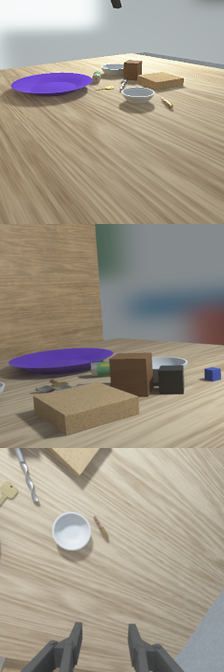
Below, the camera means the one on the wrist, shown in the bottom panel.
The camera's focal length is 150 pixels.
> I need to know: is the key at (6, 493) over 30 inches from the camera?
No
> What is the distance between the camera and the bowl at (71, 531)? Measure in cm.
Approximately 32.9 centimetres.
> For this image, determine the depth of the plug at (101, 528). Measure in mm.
The depth is 343 millimetres.
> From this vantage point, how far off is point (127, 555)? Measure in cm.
39.7 centimetres.
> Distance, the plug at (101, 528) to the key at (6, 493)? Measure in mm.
Approximately 192 millimetres.
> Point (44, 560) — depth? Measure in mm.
It's 330 millimetres away.
